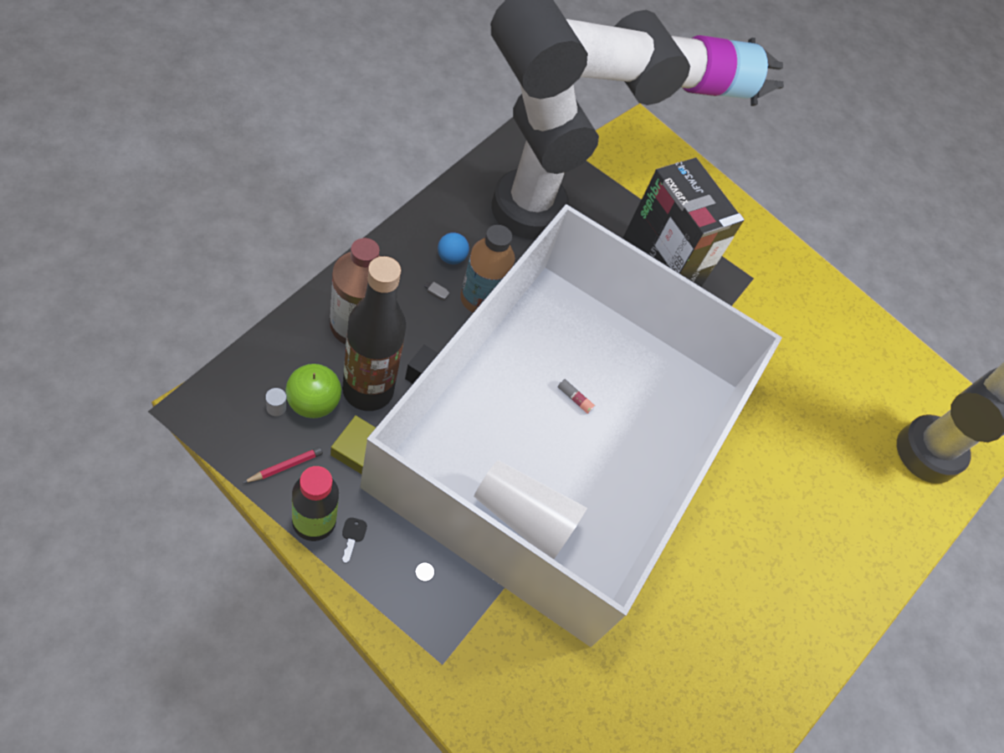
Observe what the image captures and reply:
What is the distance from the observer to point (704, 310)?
1094 millimetres

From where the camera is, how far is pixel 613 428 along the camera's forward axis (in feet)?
3.589

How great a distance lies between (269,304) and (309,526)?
1.349 meters

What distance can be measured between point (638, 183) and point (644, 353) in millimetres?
294

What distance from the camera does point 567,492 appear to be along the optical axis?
103.9 cm

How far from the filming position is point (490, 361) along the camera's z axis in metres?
1.108

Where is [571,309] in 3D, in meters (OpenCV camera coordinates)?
(0.090, -0.087, 1.173)

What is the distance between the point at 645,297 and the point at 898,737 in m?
1.358

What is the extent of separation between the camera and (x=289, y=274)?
2.236 m

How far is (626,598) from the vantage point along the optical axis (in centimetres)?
88.2

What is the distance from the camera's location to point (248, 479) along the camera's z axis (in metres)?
0.970

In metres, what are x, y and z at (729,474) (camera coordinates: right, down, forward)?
(0.274, 0.118, 1.097)

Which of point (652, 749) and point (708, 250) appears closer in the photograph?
point (652, 749)

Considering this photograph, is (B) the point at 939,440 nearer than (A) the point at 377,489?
No

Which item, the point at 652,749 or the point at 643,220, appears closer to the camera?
the point at 652,749

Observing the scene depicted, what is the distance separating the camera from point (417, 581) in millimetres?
957

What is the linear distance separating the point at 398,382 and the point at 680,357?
364 millimetres
